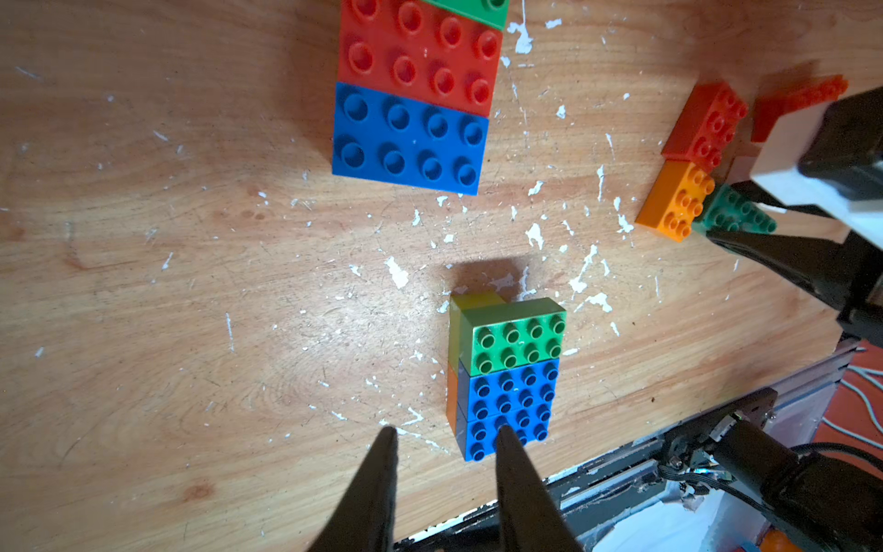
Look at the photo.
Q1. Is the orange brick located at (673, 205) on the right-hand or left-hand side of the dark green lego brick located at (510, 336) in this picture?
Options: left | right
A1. right

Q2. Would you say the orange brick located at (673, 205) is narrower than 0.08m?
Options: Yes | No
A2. Yes

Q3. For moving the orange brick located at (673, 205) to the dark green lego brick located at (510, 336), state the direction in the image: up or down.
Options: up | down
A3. down

